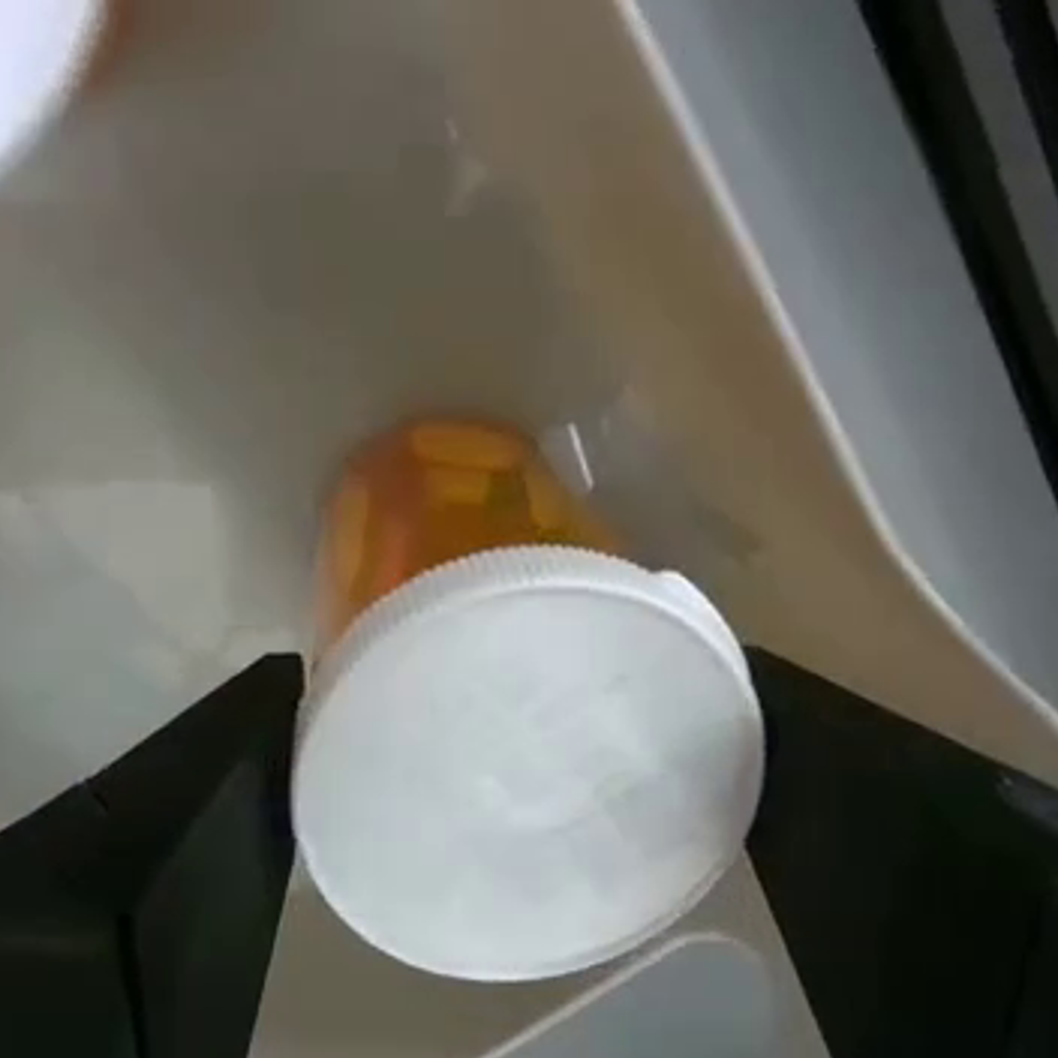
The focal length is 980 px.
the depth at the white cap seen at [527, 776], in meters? Around 0.089 meters.
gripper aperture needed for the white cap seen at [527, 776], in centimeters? The white cap seen at [527, 776]: about 4.3 centimeters.
